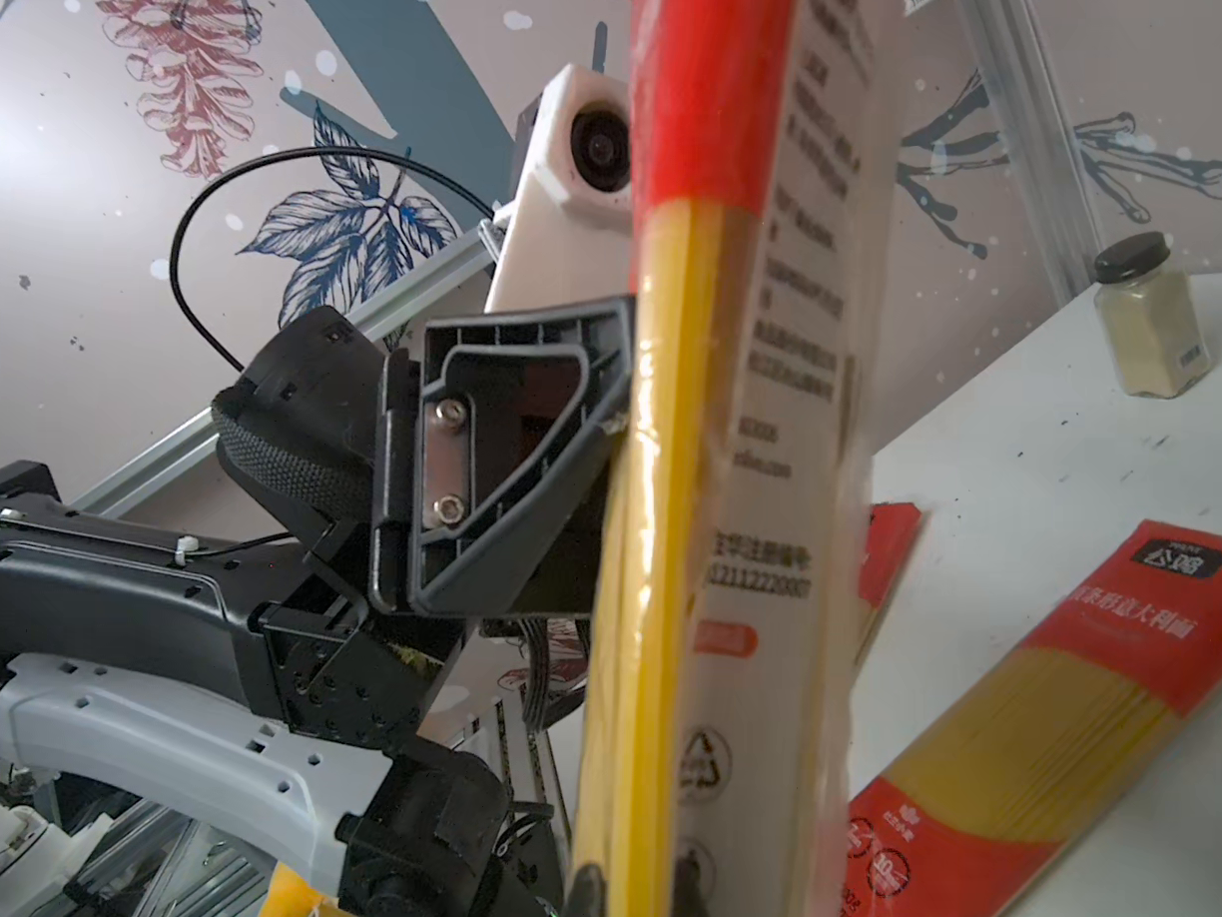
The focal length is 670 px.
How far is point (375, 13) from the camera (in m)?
0.56
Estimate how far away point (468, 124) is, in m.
0.59
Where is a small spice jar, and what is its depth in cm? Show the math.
Position in the image: (1160, 353)
Edge pixels: (1125, 239), (1174, 396)
Size in the image = √((1174 - 1125)² + (396 - 239)²) = 164 px
Physical size ≈ 11.3 cm
Depth = focal length × physical size / size in the image = 670 × 11.3 / 164 = 46.2 cm
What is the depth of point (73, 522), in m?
0.31
